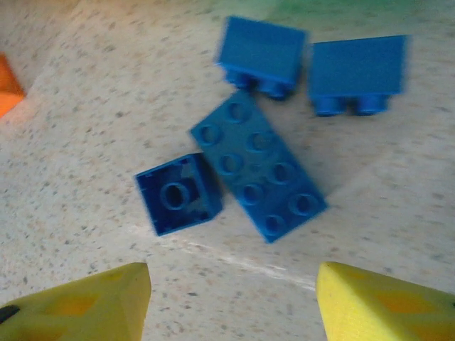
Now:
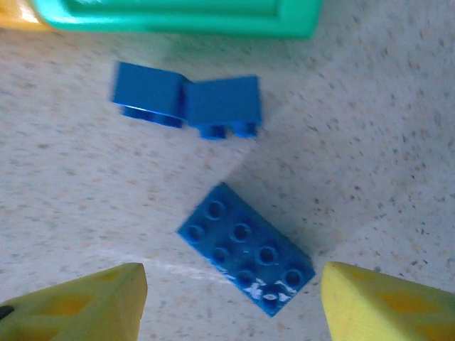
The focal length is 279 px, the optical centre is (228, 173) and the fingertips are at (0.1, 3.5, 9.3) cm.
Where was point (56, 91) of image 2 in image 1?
[136, 55]
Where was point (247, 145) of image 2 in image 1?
[359, 126]
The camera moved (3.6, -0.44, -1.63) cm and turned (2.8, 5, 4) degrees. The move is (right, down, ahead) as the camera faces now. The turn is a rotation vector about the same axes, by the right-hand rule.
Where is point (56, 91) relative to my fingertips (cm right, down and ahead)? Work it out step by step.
Match in image 1: (136, 55)
Lens distortion: small
Corrected for the turn = (136, 55) rotated by (-2.8, -5, -4) degrees = (102, 75)
Shift in x = 102 - 56 = 46 px
Pixels from centre = 102 - 228 = -126 px
Depth = (focal length * move right - pixels from centre * move ahead) / shift = (279 * 3.6 - (-126) * (-1.63)) / 46 = (1004.4 - 205.38) / 46 = 799.02 / 46 = 17.4 cm
Right of the camera = (x - centre x) * depth / focal length = (56 - 228) * 17.4 / 279 = -10.7 cm
Down from the camera = (y - centre y) * depth / focal length = (91 - 173) * 17.4 / 279 = -5.1 cm
Offset = (right, down, depth) - fingertips = (-10.7, -5.1, 17.4) - (0.1, 3.5, 9.3) = (-10.8, -8.6, 8.1) cm
Would the fingertips close on that exact spot? no
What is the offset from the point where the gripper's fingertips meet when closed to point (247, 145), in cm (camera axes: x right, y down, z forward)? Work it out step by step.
Match in image 1: (359, 126)
Lens distortion: small
Corrected for the turn = (359, 126) rotated by (-2.8, -5, -4) degrees = (327, 134)
Shift in x = 327 - 247 = 80 px
Pixels from centre = 327 - 228 = 99 px
Depth = (focal length * move right - pixels from centre * move ahead) / shift = (279 * 3.6 - 99 * (-1.63)) / 80 = (1004.4 - (-161.37)) / 80 = 1165.77 / 80 = 14.6 cm
Right of the camera = (x - centre x) * depth / focal length = (247 - 228) * 14.6 / 279 = 1.0 cm
Down from the camera = (y - centre y) * depth / focal length = (145 - 173) * 14.6 / 279 = -1.5 cm
Offset = (right, down, depth) - fingertips = (1.0, -1.5, 14.6) - (0.1, 3.5, 9.3) = (0.9, -5.0, 5.3) cm
Would the fingertips close on that exact spot? no
